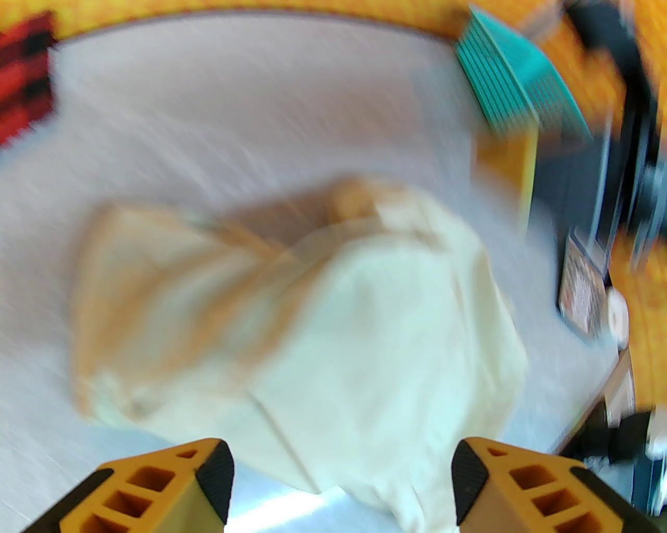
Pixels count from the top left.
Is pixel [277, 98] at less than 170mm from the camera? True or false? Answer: False.
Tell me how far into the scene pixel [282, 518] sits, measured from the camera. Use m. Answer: Roughly 0.230m.
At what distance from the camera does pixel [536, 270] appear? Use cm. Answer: About 42.3cm.
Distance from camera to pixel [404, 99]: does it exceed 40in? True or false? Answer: False.
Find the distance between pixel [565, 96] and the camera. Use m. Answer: 0.491m from the camera.
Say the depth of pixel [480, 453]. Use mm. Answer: Roughly 74mm.
